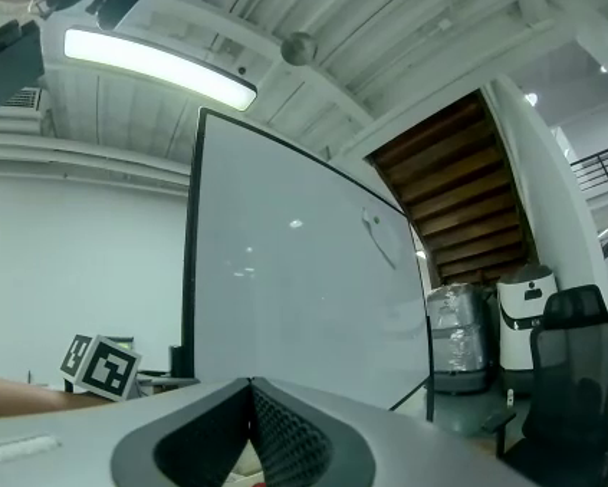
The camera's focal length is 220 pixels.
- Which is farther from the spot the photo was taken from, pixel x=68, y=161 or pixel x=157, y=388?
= pixel x=68, y=161
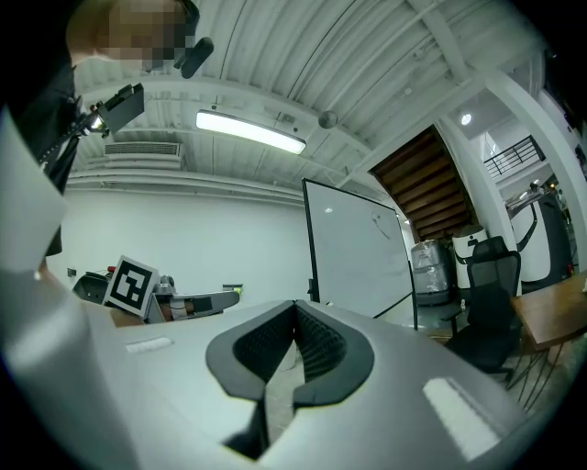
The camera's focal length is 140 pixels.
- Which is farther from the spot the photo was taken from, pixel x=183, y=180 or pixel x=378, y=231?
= pixel x=183, y=180
